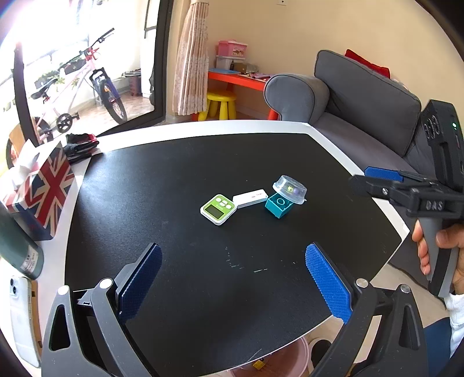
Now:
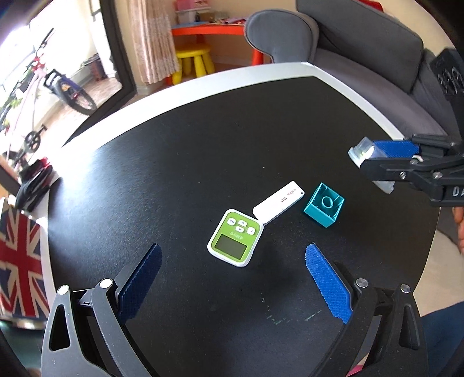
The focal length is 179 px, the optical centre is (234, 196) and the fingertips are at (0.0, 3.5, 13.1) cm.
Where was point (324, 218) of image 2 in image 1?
[277, 209]
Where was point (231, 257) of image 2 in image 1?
[213, 216]
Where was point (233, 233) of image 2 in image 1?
[218, 205]
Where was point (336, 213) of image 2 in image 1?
[286, 208]
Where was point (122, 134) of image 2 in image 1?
[149, 143]
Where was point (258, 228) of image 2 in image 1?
[233, 206]
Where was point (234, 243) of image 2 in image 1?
[217, 210]
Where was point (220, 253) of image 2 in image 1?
[207, 213]
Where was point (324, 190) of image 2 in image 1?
[280, 195]
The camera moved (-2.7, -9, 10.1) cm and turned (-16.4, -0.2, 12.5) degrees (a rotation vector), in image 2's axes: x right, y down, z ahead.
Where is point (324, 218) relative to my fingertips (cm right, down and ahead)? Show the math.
In image 1: (277, 209)
Lens distortion: small
With the camera's turn undone = (277, 209) rotated by (16.4, 0.2, -12.5) degrees = (275, 147)
Disparity in y = 147 − 218 = -71 px
Pixels from centre = 147 − 196 = -49 px
Depth = (focal length × move down − pixels from centre × move ahead) ÷ disparity = (179 × (-9) − (-49) × 10.1) ÷ (-71) = (-1611 − (-494.9)) ÷ (-71) = -1116.1 ÷ (-71) = 15.7 cm
Right of the camera ≈ 8.7 cm
Down from the camera ≈ 2.1 cm
Offset = (right, down, depth) − fingertips = (8.7, 2.1, 15.7) − (0.0, 3.5, 13.1) = (8.7, -1.4, 2.6) cm
If I closed now, would that point be between the fingertips? no
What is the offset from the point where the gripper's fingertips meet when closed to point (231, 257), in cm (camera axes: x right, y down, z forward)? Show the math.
In image 1: (213, 216)
Lens distortion: small
With the camera's turn undone = (213, 216) rotated by (16.4, 0.2, -12.5) degrees = (213, 169)
Disparity in y = 169 − 257 = -88 px
Pixels from centre = 169 − 196 = -27 px
Depth = (focal length × move down − pixels from centre × move ahead) ÷ disparity = (179 × (-9) − (-27) × 10.1) ÷ (-88) = (-1611 − (-272.7)) ÷ (-88) = -1338.3 ÷ (-88) = 15.2 cm
Right of the camera ≈ -0.2 cm
Down from the camera ≈ 5.4 cm
Offset = (right, down, depth) − fingertips = (-0.2, 5.4, 15.2) − (0.0, 3.5, 13.1) = (-0.2, 1.9, 2.1) cm
If I closed now, would that point be between the fingertips? no
